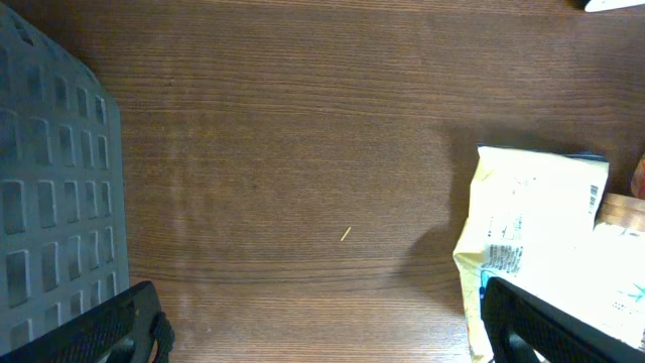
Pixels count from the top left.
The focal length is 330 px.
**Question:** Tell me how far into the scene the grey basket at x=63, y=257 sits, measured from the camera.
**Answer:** 8.5 inches.

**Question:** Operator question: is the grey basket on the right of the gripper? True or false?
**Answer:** False.

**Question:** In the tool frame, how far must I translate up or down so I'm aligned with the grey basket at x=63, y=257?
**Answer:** 2.7 inches down.

